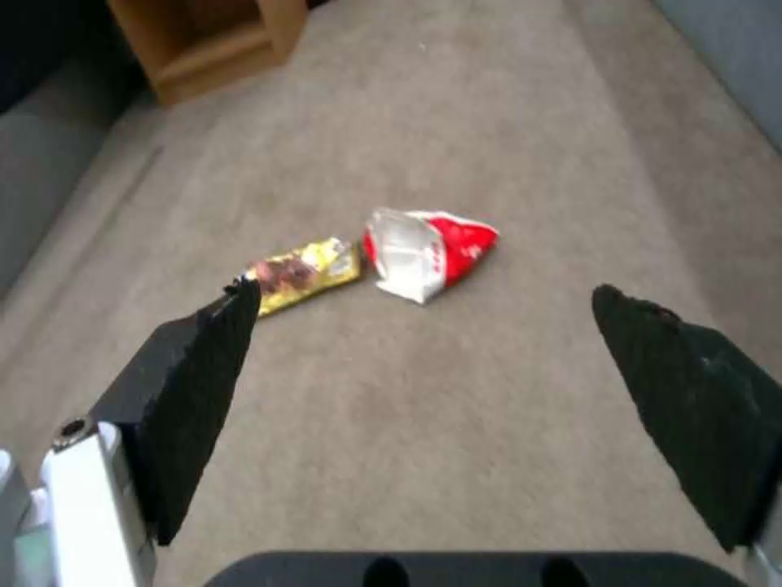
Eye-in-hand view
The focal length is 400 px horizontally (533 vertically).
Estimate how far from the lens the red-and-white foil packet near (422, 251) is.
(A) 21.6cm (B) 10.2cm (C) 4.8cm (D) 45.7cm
(D)
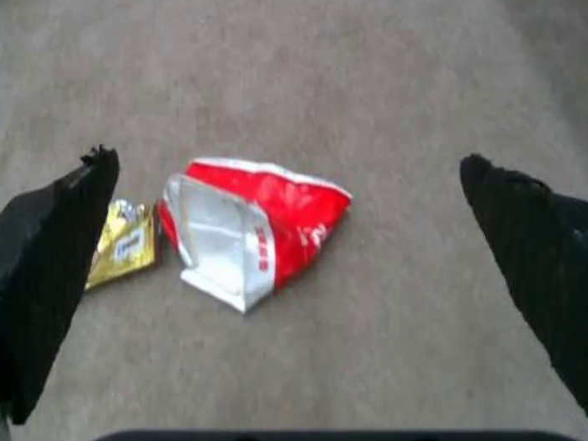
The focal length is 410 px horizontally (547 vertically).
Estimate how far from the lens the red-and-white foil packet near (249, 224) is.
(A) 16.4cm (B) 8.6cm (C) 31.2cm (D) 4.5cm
(C)
